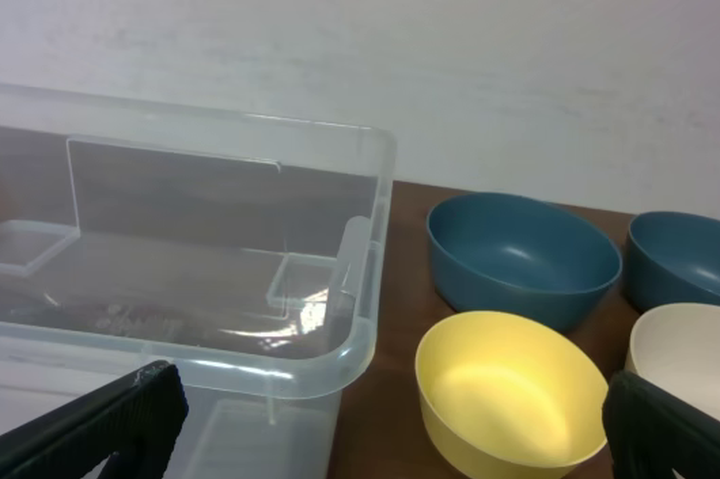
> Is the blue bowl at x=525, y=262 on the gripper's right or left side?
Relative to the end effector, the blue bowl at x=525, y=262 falls on the right.
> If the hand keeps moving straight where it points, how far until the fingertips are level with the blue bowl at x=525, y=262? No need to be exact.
For the fingertips to be even with the blue bowl at x=525, y=262, the arm must advance 34 centimetres.
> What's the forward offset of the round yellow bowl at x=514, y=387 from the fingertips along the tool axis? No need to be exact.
Moving straight along its axis, the tool tip reaches the level of the round yellow bowl at x=514, y=387 after 18 centimetres.
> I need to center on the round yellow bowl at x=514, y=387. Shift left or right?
To center on the round yellow bowl at x=514, y=387, the arm must translate right.
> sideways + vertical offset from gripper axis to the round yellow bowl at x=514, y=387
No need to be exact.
The alignment correction needed for the round yellow bowl at x=514, y=387 in the gripper frame is 9 centimetres right and 16 centimetres down.
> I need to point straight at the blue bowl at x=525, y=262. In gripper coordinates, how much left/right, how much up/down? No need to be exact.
In gripper coordinates, pointing the fingers straight at the blue bowl at x=525, y=262 calls for a shift of 14 centimetres right and 14 centimetres down.
